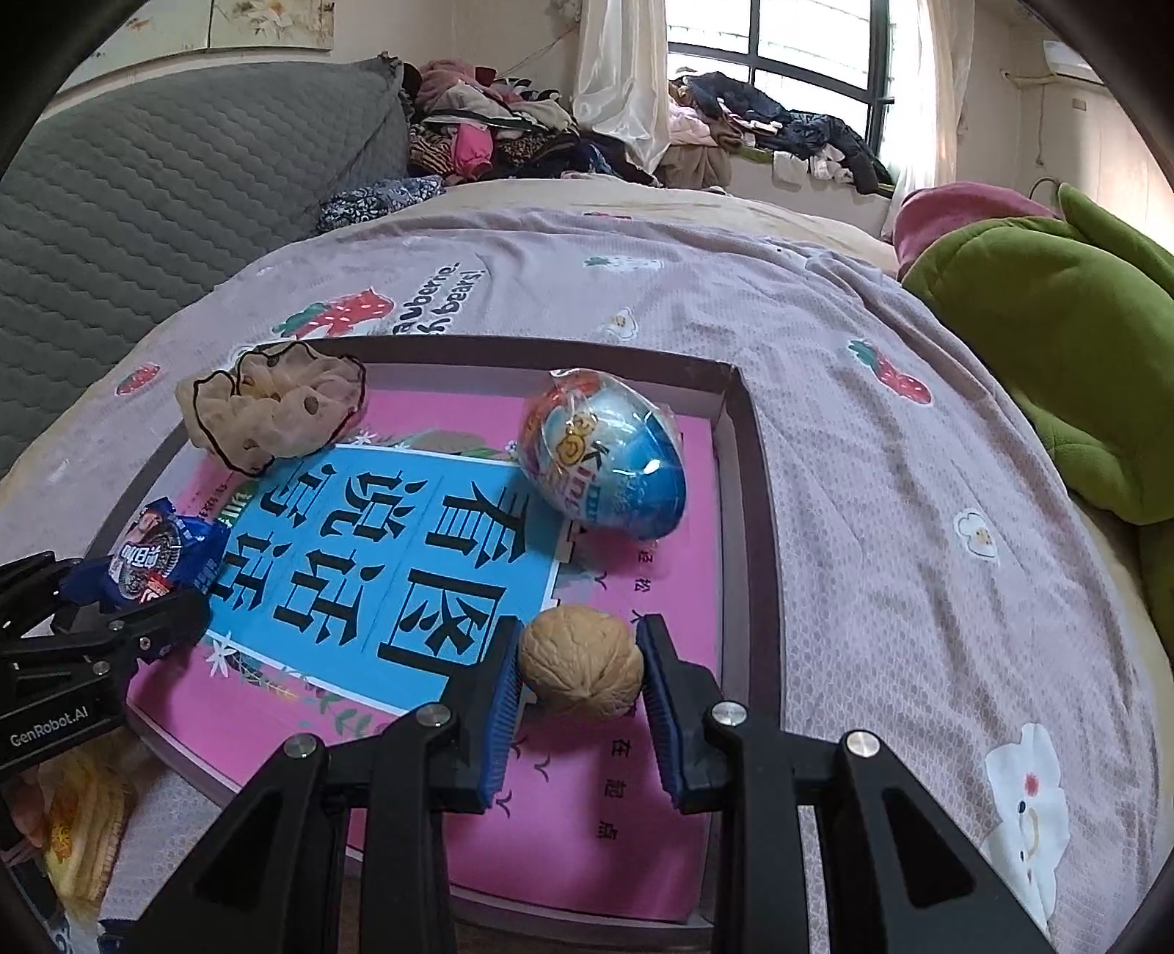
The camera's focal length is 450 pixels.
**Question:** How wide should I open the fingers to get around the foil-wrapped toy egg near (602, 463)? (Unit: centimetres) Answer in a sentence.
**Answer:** A grasp on the foil-wrapped toy egg near (602, 463) requires a jaw opening of about 6.2 cm.

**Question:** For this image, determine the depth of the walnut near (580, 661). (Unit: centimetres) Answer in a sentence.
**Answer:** From where the picture was taken, the walnut near (580, 661) is about 9.8 cm away.

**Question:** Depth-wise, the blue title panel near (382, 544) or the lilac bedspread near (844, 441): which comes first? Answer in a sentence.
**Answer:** Of the blue title panel near (382, 544) and the lilac bedspread near (844, 441), the lower depth value goes to the blue title panel.

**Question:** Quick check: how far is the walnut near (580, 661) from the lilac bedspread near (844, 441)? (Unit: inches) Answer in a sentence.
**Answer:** The actual distance between the walnut near (580, 661) and the lilac bedspread near (844, 441) is close to 7.9 in.

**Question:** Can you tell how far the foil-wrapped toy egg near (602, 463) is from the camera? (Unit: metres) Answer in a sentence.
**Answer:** The distance from the camera to the foil-wrapped toy egg near (602, 463) is 0.137 m.

